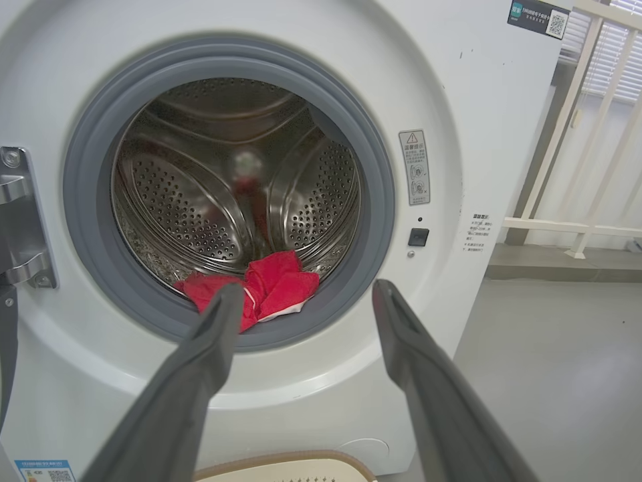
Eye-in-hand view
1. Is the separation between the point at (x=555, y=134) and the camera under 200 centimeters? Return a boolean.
True
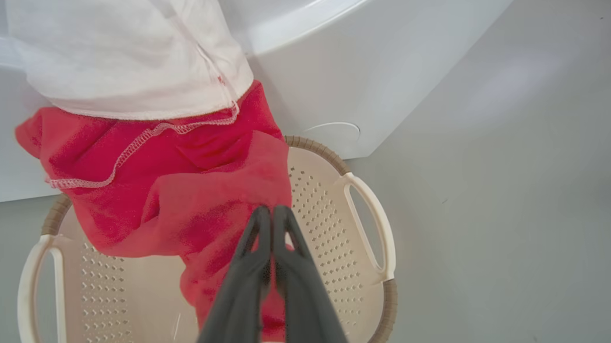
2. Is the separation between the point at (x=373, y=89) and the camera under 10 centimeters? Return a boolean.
False
